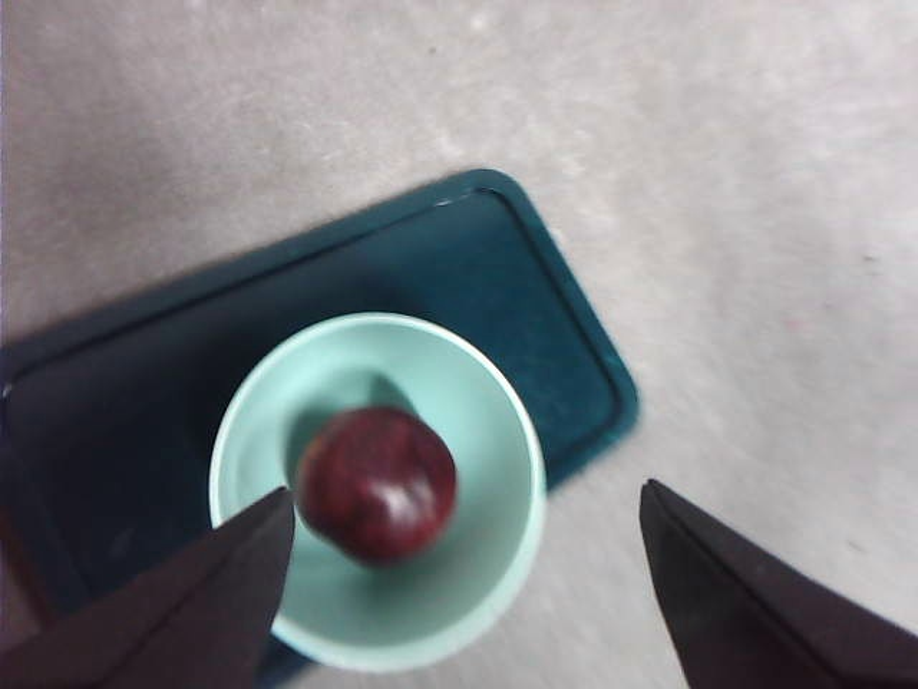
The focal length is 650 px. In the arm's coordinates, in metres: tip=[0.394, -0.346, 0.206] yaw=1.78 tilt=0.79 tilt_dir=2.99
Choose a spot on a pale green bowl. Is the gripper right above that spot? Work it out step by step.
Pale green bowl: pixel (502, 418)
Going straight down, the gripper lands at: (350, 551)
Gap right in the picture: about 0.057 m
Gap up in the picture: about 0.051 m
Picture right, in the arm's axes = (cos(yaw), sin(yaw)) = (cos(1.78), sin(1.78)) = (-0.208, 0.978)
Picture up, in the arm's axes = (-sin(yaw), cos(yaw)) = (-0.978, -0.208)
Move = gap right * picture right + gap up * picture up = 0.057 * (-0.208, 0.978) + 0.051 * (-0.978, -0.208) = (-0.062, 0.045) m
Target = tip + move = (0.394, -0.346) + (-0.062, 0.045) = (0.332, -0.301) m
Length of the move = sqrt((-0.062)^2 + 0.045^2) = 0.077 m
Lined up (within 0.02 m)? 0.077 >= 0.02, so no
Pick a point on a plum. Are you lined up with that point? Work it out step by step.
Plum: pixel (379, 483)
Going straight down, the gripper lands at: (350, 551)
Gap right in the picture: about 0.007 m
Gap up in the picture: about 0.024 m
Picture right, in the arm's axes = (cos(yaw), sin(yaw)) = (cos(1.78), sin(1.78)) = (-0.208, 0.978)
Picture up, in the arm's axes = (-sin(yaw), cos(yaw)) = (-0.978, -0.208)
Move = gap right * picture right + gap up * picture up = 0.007 * (-0.208, 0.978) + 0.024 * (-0.978, -0.208) = (-0.025, 0.002) m
Target = tip + move = (0.394, -0.346) + (-0.025, 0.002) = (0.369, -0.344) m
Length of the move = sqrt((-0.025)^2 + 0.002^2) = 0.025 m
Lined up (within 0.02 m)? 0.025 >= 0.02, so no
